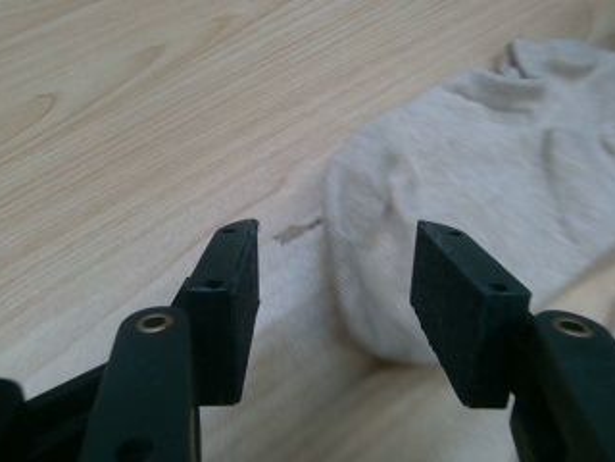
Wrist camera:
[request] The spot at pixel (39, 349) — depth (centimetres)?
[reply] 11.7 cm.
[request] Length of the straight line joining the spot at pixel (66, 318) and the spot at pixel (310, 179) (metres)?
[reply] 0.090 m.
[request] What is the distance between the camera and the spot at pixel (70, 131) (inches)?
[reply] 6.3 in.
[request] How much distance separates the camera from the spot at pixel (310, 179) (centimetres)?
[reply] 15.1 cm.
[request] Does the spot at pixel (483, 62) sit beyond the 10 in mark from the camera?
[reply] No.
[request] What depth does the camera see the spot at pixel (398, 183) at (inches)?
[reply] 5.9 in.
